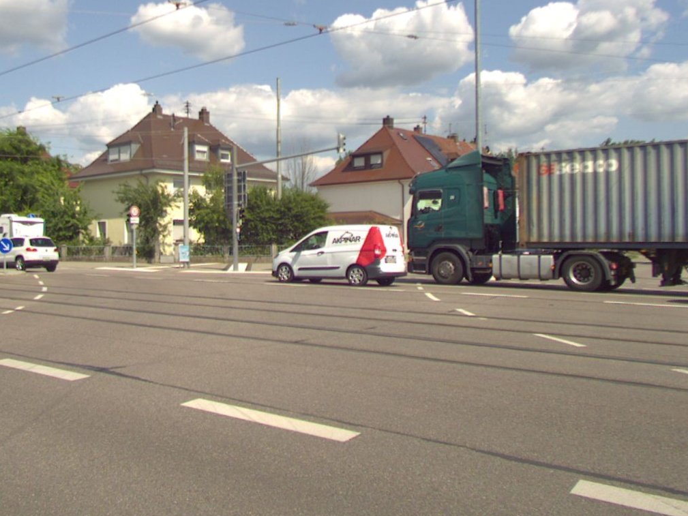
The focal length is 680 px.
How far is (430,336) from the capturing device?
10.4 metres

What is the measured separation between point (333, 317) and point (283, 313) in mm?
1232

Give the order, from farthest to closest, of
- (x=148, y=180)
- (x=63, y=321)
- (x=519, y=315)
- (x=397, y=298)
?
(x=148, y=180)
(x=397, y=298)
(x=519, y=315)
(x=63, y=321)

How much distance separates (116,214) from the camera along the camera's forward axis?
47.5m

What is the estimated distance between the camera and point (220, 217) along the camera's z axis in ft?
139

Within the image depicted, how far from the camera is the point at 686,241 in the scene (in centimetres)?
1793

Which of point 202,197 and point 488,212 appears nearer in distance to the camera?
point 488,212

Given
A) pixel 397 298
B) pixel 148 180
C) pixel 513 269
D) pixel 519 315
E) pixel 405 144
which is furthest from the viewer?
pixel 405 144

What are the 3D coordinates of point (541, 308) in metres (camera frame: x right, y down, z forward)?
(3.69, 0.92, 14.12)

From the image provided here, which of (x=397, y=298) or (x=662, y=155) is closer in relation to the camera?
(x=397, y=298)

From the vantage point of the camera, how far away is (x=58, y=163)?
52.1m

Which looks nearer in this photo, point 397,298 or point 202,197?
point 397,298

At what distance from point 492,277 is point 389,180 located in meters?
33.6

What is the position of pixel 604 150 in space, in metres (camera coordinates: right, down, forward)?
(6.54, -2.72, 18.86)

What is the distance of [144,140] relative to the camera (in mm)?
47876

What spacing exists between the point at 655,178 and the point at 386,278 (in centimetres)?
685

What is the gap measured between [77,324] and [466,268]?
488 inches

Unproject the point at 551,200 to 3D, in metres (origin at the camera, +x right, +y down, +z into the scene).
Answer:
(5.44, -1.54, 19.54)

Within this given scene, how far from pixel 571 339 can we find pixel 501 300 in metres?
5.17

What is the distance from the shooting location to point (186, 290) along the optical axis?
62.1ft

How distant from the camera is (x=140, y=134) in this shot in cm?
4899

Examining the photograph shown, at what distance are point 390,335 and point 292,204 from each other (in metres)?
33.6

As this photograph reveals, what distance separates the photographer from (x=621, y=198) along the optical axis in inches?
734
